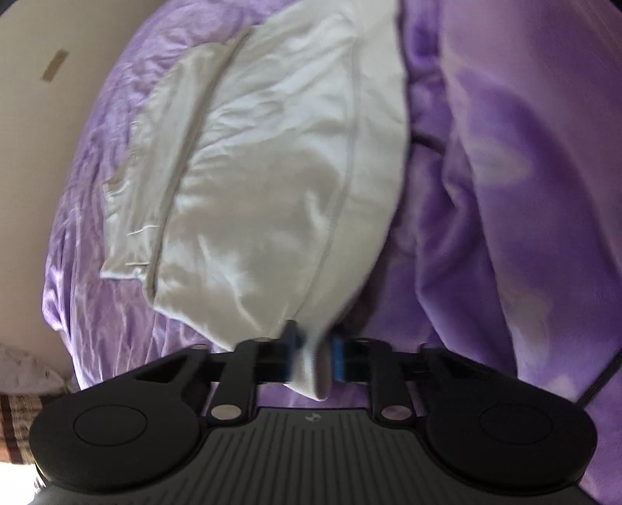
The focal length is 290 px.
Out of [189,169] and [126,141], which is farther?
[126,141]

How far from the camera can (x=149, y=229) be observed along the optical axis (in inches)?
15.22

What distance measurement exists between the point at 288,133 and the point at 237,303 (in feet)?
0.547

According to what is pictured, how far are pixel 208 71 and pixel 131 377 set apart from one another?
521 mm

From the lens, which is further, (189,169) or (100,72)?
(100,72)

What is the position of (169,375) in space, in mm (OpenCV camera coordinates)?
(-45, 36, 78)

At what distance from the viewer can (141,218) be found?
1.345 feet

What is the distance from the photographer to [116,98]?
74.2 cm

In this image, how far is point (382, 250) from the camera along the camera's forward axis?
0.154 meters

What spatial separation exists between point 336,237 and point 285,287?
1.82 inches

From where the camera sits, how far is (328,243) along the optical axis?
174mm

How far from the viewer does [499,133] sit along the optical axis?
0.307 feet

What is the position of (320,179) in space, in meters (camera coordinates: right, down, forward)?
(0.006, -0.058, 0.205)

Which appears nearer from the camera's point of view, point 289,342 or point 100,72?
point 289,342

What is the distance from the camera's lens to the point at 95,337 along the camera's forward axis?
1.331 feet

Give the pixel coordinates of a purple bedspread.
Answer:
(525, 194)

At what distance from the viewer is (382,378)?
0.076m

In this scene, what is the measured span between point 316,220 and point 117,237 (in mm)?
443

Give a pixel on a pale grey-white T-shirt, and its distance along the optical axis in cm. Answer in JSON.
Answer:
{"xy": [280, 187], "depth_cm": 23.5}
